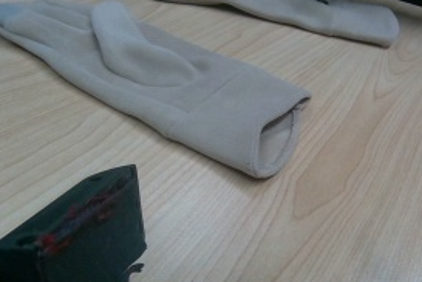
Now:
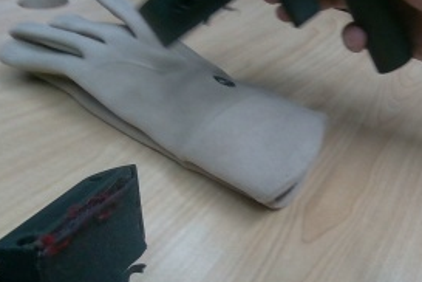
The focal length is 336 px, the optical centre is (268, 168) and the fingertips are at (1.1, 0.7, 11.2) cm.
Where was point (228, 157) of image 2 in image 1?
[216, 136]
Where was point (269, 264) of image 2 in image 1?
[258, 240]
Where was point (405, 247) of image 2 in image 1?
[400, 223]
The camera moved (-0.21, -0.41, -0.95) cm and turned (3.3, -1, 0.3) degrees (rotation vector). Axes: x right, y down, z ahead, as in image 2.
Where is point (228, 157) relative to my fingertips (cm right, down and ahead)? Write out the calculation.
In image 1: (216, 136)
Lens distortion: small
Without the rotation = (216, 136) rotated by (-3.3, 1, -0.3) degrees = (222, 156)
Parallax in x = 222 - 228 = -6 px, too small to triangulate
Depth ~ 17.6 cm
Right of the camera = (x - centre x) * depth / focal length = (228 - 268) * 17.6 / 336 = -2.1 cm
Down from the camera = (y - centre y) * depth / focal length = (157 - 168) * 17.6 / 336 = -0.6 cm
From the fingertips = (right, down, depth) - fingertips = (-2.1, -0.6, 17.6) - (1.1, 0.7, 11.2) = (-3.2, -1.3, 6.4) cm
Between the fingers? no
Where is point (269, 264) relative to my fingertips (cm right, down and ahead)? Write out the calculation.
In image 1: (258, 240)
Lens distortion: small
Without the rotation = (258, 240) rotated by (-3.3, 1, -0.3) degrees = (264, 261)
Parallax in x = 264 - 269 = -5 px, too small to triangulate
Depth ~ 15.2 cm
Right of the camera = (x - centre x) * depth / focal length = (269 - 268) * 15.2 / 336 = 0.0 cm
Down from the camera = (y - centre y) * depth / focal length = (264 - 168) * 15.2 / 336 = 4.3 cm
From the fingertips = (right, down, depth) - fingertips = (0.0, 4.3, 15.2) - (1.1, 0.7, 11.2) = (-1.1, 3.6, 4.0) cm
Between the fingers? no
